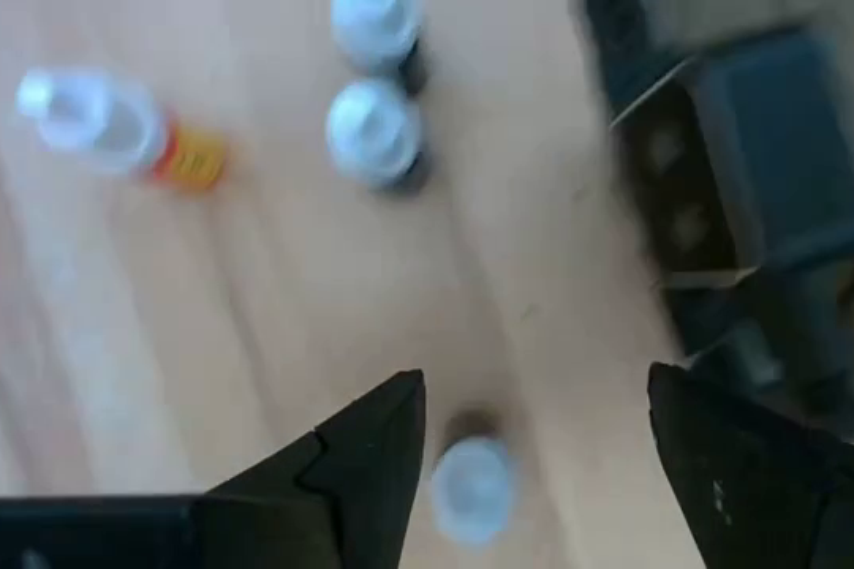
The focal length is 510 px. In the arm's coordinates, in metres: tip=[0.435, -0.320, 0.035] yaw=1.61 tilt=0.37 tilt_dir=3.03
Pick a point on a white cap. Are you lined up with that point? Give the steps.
White cap: pixel (475, 484)
Where the gripper would land: (518, 361)
Gap right in the image: about -0.013 m
Gap up in the image: about -0.019 m
Image right, in the arm's axes = (cos(yaw), sin(yaw)) = (cos(1.61), sin(1.61)) = (-0.039, 0.999)
Image up, in the arm's axes = (-sin(yaw), cos(yaw)) = (-0.999, -0.039)
Move = gap right * image right + gap up * image up = -0.013 * (-0.039, 0.999) + (-0.019) * (-0.999, -0.039) = (0.019, -0.012) m
Goal = tip + move = (0.435, -0.320) + (0.019, -0.012) = (0.454, -0.332) m
Distance to move = sqrt(0.019^2 + (-0.012)^2) = 0.022 m
Lined up (within 0.02 m)? 0.022 >= 0.02, so no
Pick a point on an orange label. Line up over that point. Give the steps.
Orange label: pixel (193, 158)
Where the gripper would land: (518, 361)
Gap right in the image: about -0.080 m
Gap up in the image: about 0.052 m
Image right, in the arm's axes = (cos(yaw), sin(yaw)) = (cos(1.61), sin(1.61)) = (-0.039, 0.999)
Image up, in the arm's axes = (-sin(yaw), cos(yaw)) = (-0.999, -0.039)
Move = gap right * image right + gap up * image up = -0.080 * (-0.039, 0.999) + 0.052 * (-0.999, -0.039) = (-0.049, -0.082) m
Goal = tip + move = (0.435, -0.320) + (-0.049, -0.082) = (0.386, -0.402) m
Distance to move = sqrt((-0.049)^2 + (-0.082)^2) = 0.096 m
Lined up before the move (within 0.02 m)? 0.096 >= 0.02, so no
